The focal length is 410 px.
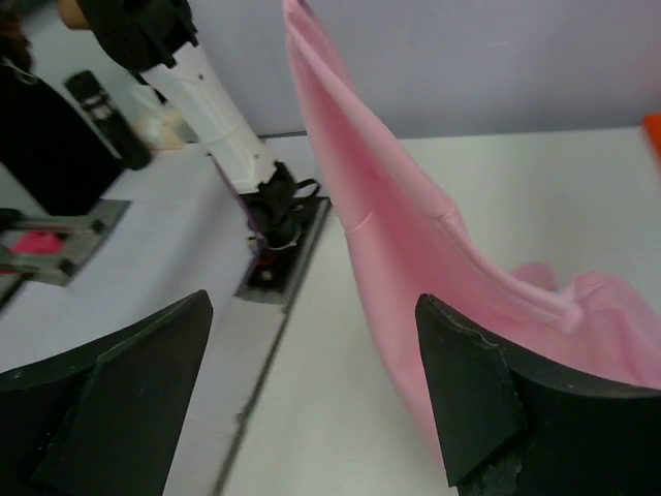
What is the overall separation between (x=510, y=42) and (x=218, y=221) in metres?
0.601

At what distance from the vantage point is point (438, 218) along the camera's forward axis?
0.213m

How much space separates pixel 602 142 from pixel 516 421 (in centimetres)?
72.5

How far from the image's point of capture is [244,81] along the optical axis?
839mm

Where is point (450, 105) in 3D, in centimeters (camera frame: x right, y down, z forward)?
(22.5, -27.8, 75.6)

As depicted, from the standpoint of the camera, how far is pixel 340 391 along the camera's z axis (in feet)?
1.658

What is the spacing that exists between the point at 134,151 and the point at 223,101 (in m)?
0.583

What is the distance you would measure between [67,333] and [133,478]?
764 millimetres

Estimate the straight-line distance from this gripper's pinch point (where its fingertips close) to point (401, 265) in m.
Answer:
0.117

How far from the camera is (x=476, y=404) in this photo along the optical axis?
9.0cm

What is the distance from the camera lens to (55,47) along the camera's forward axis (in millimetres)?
1458

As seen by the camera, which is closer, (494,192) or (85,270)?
(494,192)

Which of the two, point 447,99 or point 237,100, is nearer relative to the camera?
point 447,99

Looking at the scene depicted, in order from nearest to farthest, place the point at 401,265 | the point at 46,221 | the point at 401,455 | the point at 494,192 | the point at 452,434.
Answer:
the point at 452,434 < the point at 401,265 < the point at 401,455 < the point at 494,192 < the point at 46,221

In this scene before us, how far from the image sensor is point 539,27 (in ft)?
2.007

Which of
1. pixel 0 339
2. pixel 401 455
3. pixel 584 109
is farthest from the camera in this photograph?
pixel 0 339

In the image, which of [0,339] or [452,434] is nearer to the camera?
[452,434]

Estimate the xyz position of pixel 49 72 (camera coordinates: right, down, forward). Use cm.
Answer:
(-103.3, -66.4, 146.6)

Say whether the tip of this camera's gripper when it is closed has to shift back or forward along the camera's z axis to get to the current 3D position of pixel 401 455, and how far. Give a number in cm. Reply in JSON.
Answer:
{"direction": "forward", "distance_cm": 29.0}

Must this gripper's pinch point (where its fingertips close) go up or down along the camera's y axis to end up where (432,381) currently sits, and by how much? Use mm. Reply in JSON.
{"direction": "down", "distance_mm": 23}

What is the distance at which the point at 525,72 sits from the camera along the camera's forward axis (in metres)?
0.670

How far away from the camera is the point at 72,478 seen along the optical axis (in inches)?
2.81

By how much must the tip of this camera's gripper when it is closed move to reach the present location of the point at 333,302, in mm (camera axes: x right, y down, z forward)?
(10, 54, 443)

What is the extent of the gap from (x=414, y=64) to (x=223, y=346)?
1.894 feet

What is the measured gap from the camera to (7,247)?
3.013 feet

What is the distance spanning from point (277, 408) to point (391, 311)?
1.049ft

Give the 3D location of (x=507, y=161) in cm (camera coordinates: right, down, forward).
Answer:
(29.5, -15.4, 67.1)
